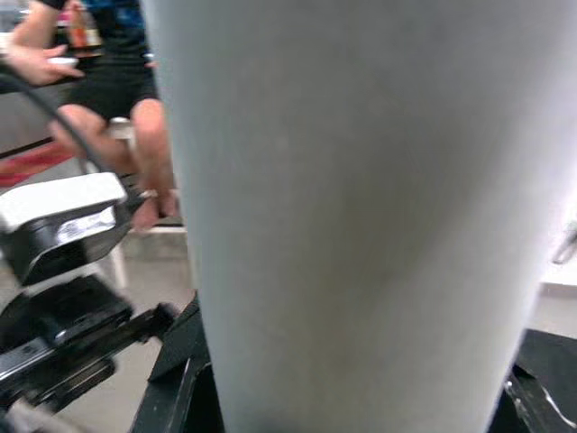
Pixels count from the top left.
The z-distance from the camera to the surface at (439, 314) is 5cm.
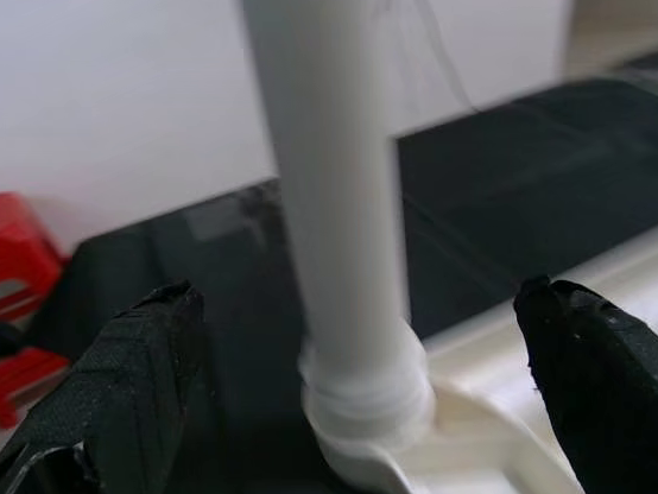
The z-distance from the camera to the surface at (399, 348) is 21cm.
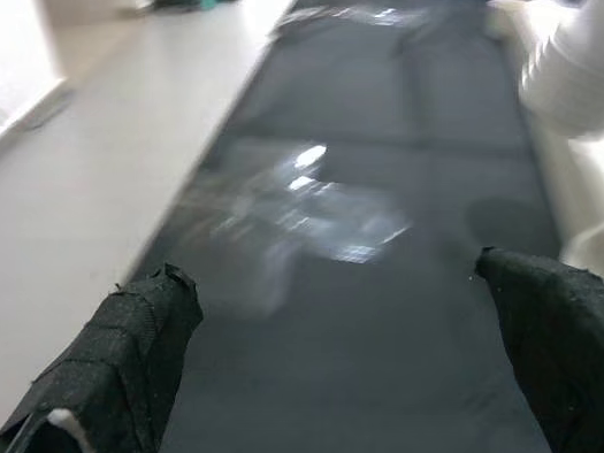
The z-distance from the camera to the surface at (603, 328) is 6cm.
